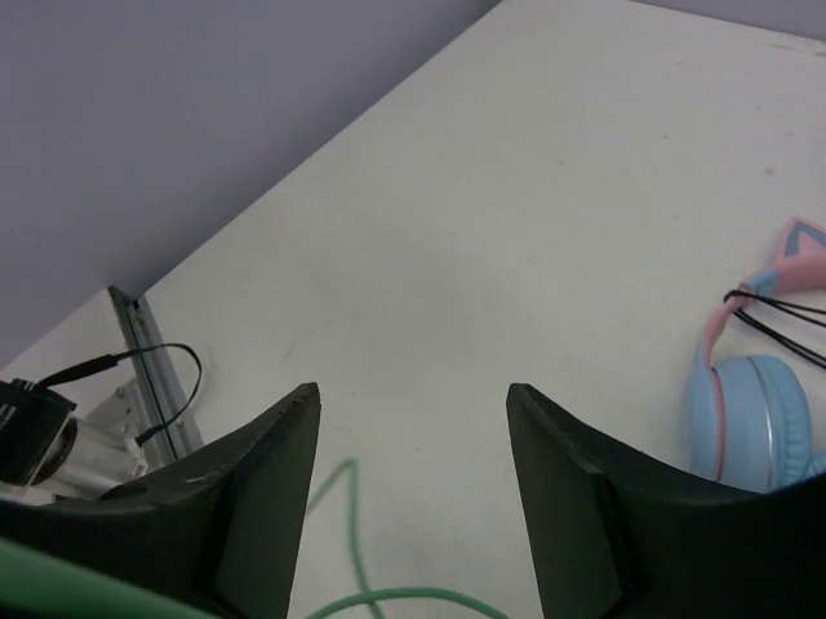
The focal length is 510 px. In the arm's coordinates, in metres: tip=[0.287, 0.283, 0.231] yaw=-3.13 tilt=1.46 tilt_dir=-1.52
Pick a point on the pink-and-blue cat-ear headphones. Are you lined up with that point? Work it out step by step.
Pink-and-blue cat-ear headphones: at (750, 422)
Going straight down, the gripper lands at: (548, 543)
Offset right in the picture ≈ 0.122 m
Offset up in the picture ≈ 0.037 m
Picture right, in the arm's axes = (cos(yaw), sin(yaw)) = (cos(-3.13), sin(-3.13)) = (-1.000, -0.012)
Picture up, in the arm's axes = (-sin(yaw), cos(yaw)) = (0.012, -1.000)
Move = offset right × picture right + offset up × picture up = 0.122 × (-1.000, -0.012) + 0.037 × (0.012, -1.000) = (-0.122, -0.038) m
Target = tip + move = (0.287, 0.283) + (-0.122, -0.038) = (0.165, 0.245) m
Distance to move = √((-0.122)² + (-0.038)²) = 0.128 m
Lined up (within 0.02 m)? 0.128 ≥ 0.02, so no
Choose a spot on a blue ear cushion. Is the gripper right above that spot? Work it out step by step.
Blue ear cushion: at (784, 392)
Going straight down, the gripper lands at: (548, 543)
Offset right in the picture ≈ 0.144 m
Offset up in the picture ≈ 0.049 m
Picture right, in the arm's axes = (cos(yaw), sin(yaw)) = (cos(-3.13), sin(-3.13)) = (-1.000, -0.012)
Picture up, in the arm's axes = (-sin(yaw), cos(yaw)) = (0.012, -1.000)
Move = offset right × picture right + offset up × picture up = 0.144 × (-1.000, -0.012) + 0.049 × (0.012, -1.000) = (-0.143, -0.051) m
Target = tip + move = (0.287, 0.283) + (-0.143, -0.051) = (0.144, 0.232) m
Distance to move = √((-0.143)² + (-0.051)²) = 0.152 m
Lined up (within 0.02 m)? 0.152 ≥ 0.02, so no
